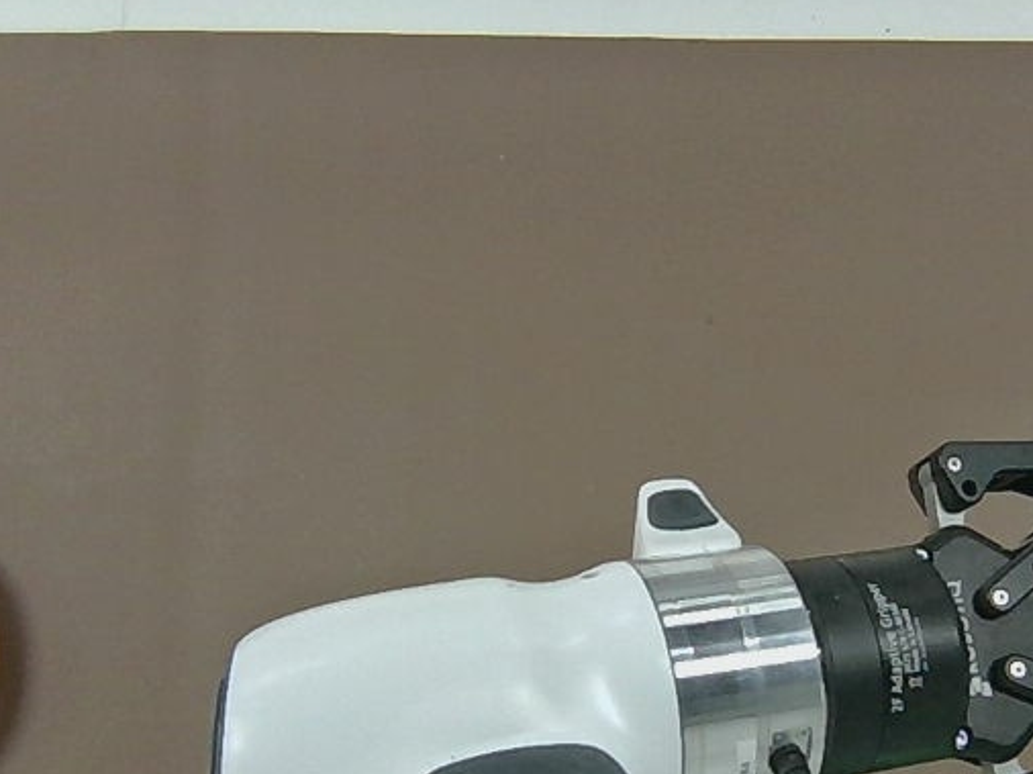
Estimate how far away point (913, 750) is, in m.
0.465
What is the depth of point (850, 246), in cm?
91.2
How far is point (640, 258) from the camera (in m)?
0.911
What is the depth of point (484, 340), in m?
0.899
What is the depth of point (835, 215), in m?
0.920
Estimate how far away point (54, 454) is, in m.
0.887
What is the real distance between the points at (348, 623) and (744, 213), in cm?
58.1
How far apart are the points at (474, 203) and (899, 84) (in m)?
0.292
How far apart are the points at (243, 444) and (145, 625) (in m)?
0.129
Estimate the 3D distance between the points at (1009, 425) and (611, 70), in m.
0.353
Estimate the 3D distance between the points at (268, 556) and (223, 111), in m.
0.301
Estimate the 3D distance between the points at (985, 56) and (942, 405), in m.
0.242
